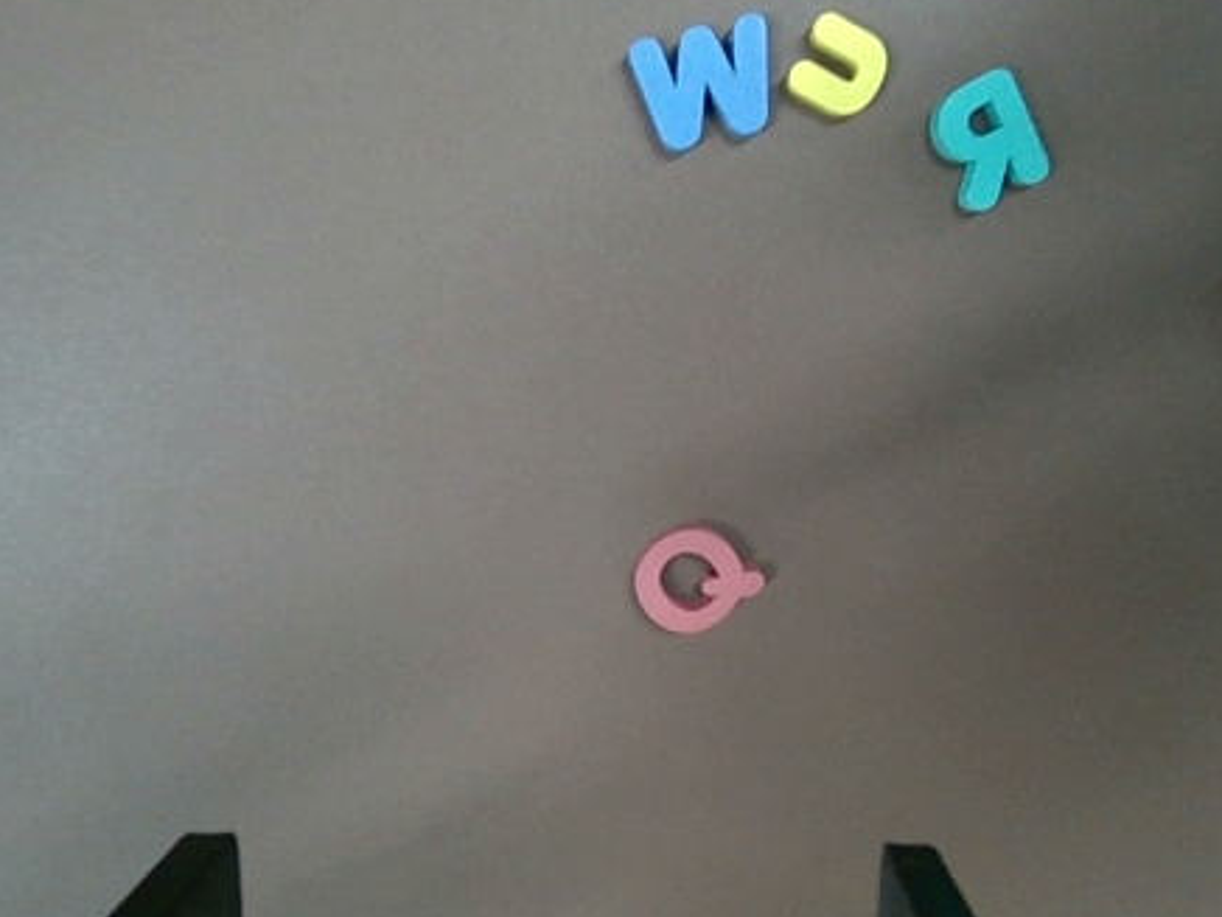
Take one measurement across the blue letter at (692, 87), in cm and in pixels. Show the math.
Physical size ≈ 3.6 cm
Edges: (643, 99), (769, 71)
Apparent size = √((769 - 643)² + (99 - 71)²) = 129 px
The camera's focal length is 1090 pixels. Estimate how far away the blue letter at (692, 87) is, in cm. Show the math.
Distance from the camera = focal length × physical size / apparent size = 1090 × 3.6 / 129 = 30.4 cm
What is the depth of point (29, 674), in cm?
33.7
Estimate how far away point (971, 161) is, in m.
0.31
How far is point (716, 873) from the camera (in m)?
0.36
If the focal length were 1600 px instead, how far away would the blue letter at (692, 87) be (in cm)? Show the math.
Distance from the camera = focal length × physical size / apparent size = 1600 × 3.6 / 129 = 44.7 cm
